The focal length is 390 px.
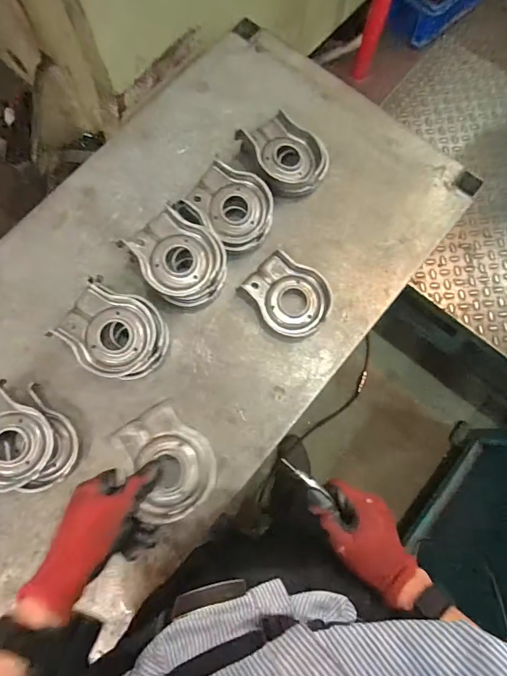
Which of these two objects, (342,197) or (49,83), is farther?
(49,83)

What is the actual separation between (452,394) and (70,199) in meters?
1.169

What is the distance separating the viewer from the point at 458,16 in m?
1.161

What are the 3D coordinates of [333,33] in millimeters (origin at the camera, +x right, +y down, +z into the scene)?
(218, -832, 1076)

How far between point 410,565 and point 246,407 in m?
0.260

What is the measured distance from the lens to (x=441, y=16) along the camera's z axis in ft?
3.637

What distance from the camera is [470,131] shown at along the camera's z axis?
112.8cm

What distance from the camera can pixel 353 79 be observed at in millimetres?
1132

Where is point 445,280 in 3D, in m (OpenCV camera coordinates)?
(0.514, -0.153, 1.041)

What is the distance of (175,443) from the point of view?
0.456 meters

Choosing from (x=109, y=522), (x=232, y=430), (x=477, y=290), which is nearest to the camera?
(x=109, y=522)

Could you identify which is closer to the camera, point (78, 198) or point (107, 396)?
point (107, 396)

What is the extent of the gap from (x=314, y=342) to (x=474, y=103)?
109.3 centimetres

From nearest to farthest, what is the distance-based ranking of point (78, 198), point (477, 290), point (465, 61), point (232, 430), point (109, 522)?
point (109, 522), point (232, 430), point (78, 198), point (477, 290), point (465, 61)

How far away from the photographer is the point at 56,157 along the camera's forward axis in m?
1.247

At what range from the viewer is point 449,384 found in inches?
51.17

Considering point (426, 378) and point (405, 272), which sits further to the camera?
point (426, 378)

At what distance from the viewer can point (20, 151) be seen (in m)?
1.373

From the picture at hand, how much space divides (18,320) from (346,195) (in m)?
0.519

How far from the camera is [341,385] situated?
1.287m

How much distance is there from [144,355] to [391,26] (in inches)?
49.52

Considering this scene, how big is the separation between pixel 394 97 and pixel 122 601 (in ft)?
4.435

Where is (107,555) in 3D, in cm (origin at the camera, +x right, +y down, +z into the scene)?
(-13.7, 20.4, 36.6)
